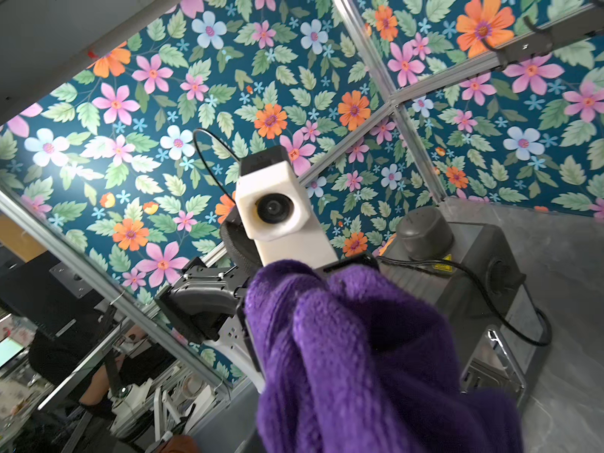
Report the depth value at the cloth near (348, 352). In cm, please. Round it.
6
Report the depth value at the grey boxy appliance near (486, 266). In cm, please. Round it.
33
Report the depth value at the surface at (349, 197). In cm, please. Round it.
89
Report the depth value at the surface at (552, 134). In cm, please. Round it.
52
Report the depth value at the surface at (301, 115). In cm, please. Round it.
76
